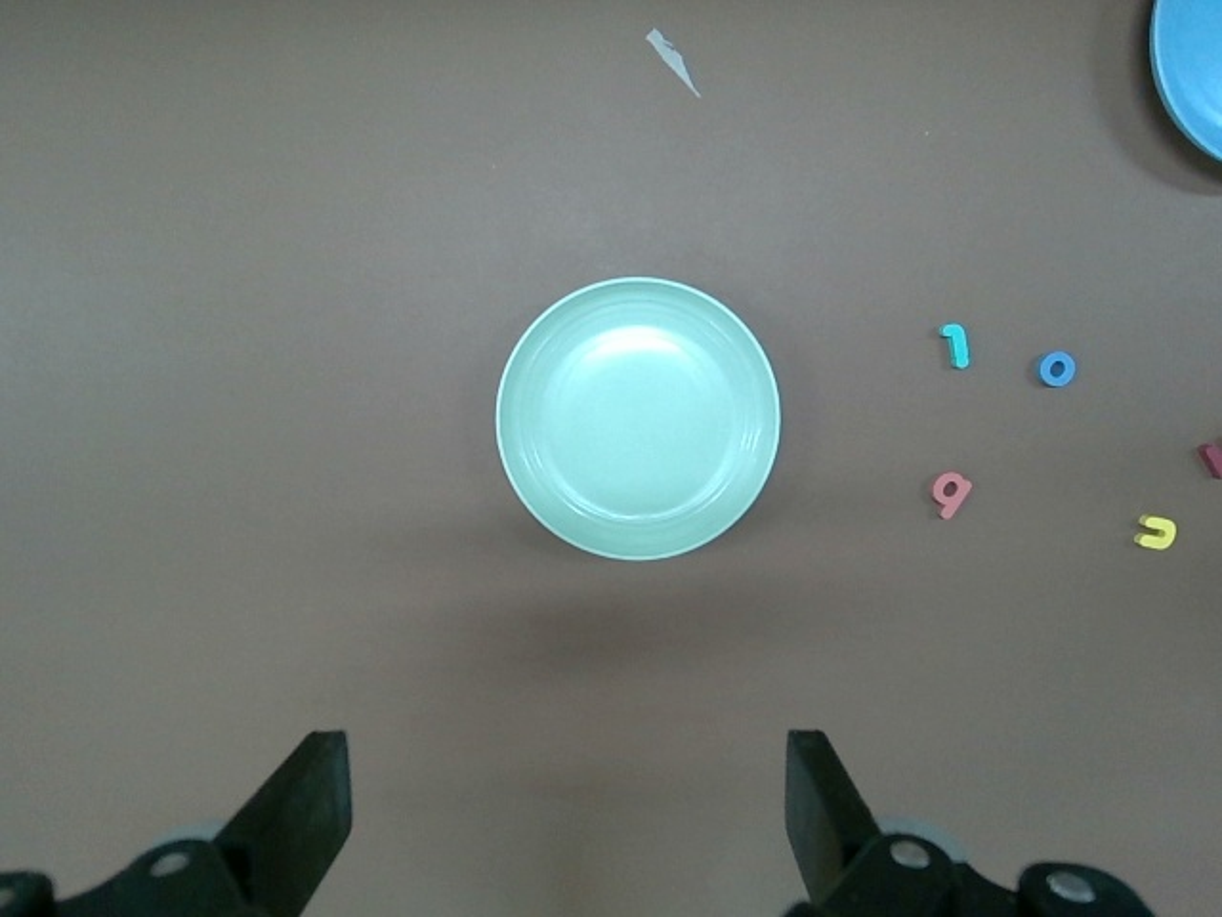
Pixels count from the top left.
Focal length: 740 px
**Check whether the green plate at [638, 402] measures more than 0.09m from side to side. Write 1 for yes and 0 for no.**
1

